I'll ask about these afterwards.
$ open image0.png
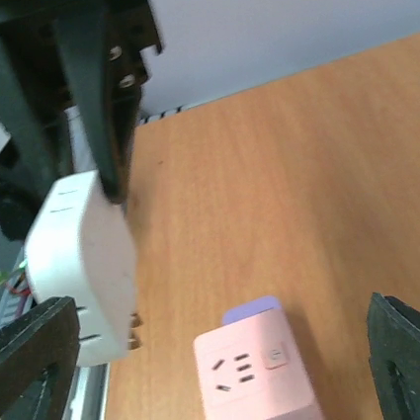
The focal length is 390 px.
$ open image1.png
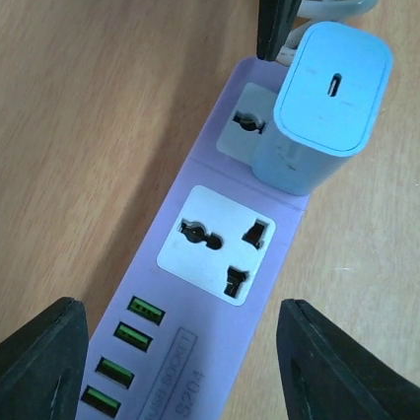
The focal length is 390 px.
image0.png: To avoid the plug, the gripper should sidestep right.
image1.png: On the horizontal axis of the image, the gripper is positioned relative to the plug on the left.
